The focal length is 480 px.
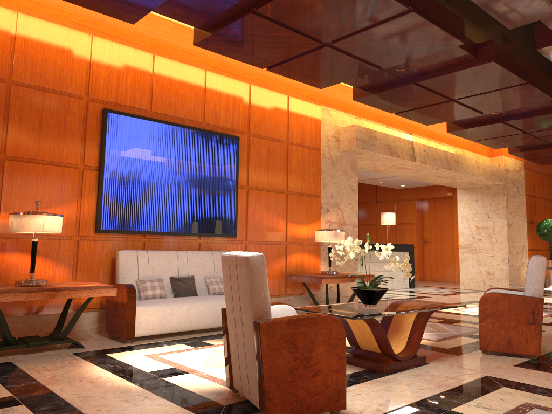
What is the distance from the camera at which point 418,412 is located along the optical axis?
2.95m

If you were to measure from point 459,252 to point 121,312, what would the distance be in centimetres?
1056

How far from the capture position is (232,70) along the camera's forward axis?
7025mm

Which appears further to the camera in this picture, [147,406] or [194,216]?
[194,216]

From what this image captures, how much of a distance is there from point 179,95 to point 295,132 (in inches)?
85.1

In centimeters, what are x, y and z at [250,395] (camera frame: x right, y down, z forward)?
(-16, 126, 291)

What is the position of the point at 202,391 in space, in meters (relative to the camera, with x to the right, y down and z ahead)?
(-0.51, 1.41, 3.31)

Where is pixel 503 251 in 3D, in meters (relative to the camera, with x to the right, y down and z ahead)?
(5.84, 1.63, 12.24)

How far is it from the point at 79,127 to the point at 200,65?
1.98 m

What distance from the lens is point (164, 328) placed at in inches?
202

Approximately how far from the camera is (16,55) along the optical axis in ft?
16.6

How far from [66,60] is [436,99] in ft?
17.0

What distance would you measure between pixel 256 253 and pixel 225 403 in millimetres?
1028

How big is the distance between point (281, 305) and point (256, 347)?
2.31 ft

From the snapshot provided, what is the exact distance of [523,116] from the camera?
27.1 ft

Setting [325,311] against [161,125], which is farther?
[161,125]

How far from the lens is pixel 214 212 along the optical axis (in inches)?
256

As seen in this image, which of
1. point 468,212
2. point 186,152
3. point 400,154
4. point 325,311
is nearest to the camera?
point 325,311

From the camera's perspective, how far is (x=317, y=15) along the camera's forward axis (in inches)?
186

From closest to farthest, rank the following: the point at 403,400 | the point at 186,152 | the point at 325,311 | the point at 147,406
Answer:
the point at 147,406 → the point at 403,400 → the point at 325,311 → the point at 186,152

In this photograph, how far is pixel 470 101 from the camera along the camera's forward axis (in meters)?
7.33

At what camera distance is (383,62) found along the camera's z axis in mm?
5892

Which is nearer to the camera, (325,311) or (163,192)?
(325,311)
